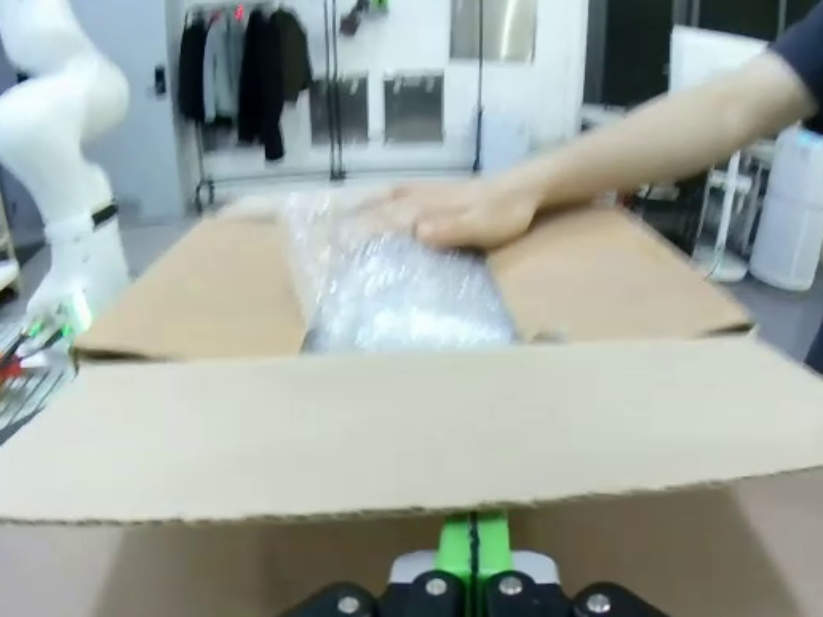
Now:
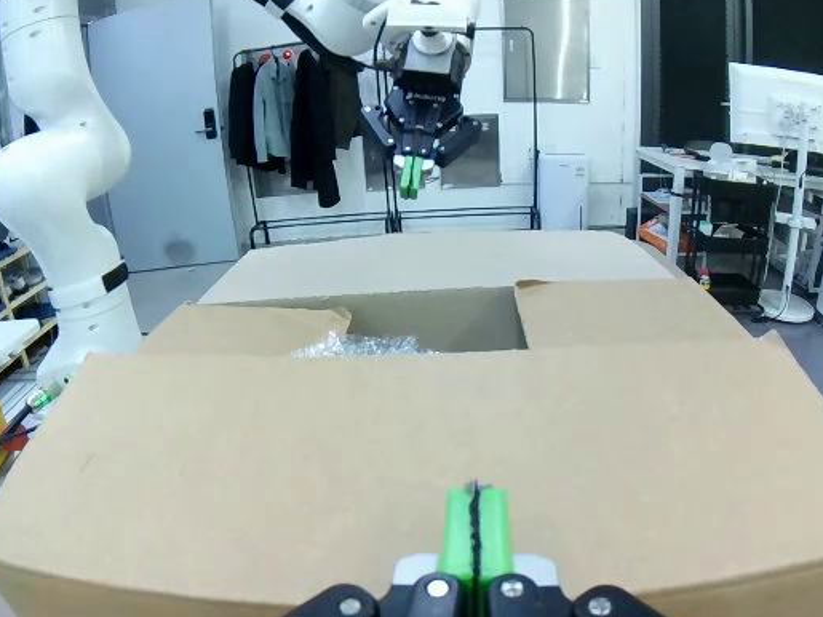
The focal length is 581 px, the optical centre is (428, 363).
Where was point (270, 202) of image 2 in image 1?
[216, 156]
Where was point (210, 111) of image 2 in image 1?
[160, 68]
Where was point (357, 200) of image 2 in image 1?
[301, 155]
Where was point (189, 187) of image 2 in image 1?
[137, 143]
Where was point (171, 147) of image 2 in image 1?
hidden
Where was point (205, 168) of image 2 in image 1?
[153, 125]
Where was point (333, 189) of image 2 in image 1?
[278, 143]
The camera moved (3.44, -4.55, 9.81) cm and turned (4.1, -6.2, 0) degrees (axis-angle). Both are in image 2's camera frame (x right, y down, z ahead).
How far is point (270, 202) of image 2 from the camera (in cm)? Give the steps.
In image 1: (216, 156)
Lens distortion: too large to triangulate
Depth ≈ 385.5 cm
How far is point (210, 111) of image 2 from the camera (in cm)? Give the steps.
In image 1: (160, 68)
Lens distortion: too large to triangulate
Depth ≈ 322.7 cm
